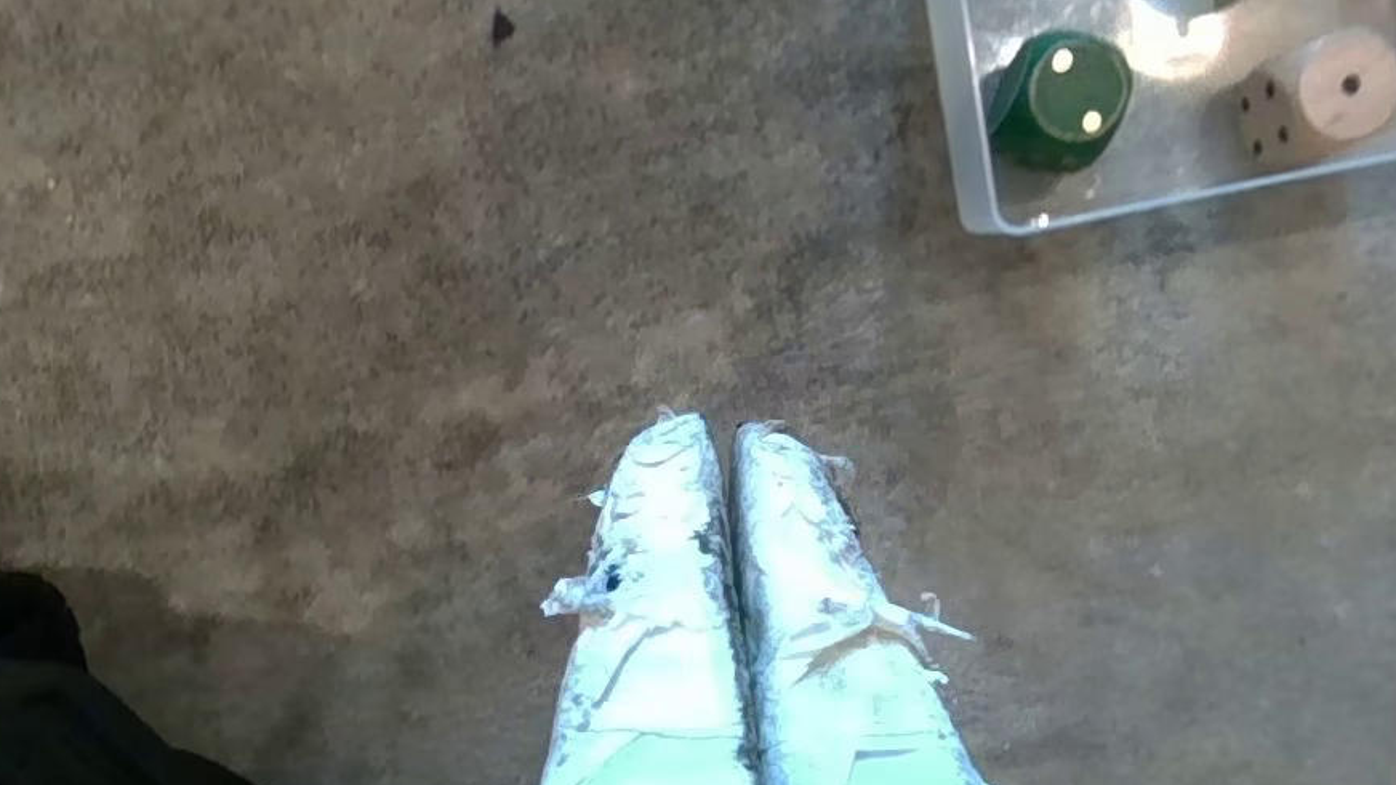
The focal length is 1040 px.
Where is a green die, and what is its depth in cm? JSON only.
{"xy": [1057, 100], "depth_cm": 46.6}
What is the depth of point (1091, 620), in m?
0.55
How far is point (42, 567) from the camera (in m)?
0.55
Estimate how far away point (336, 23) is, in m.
0.52
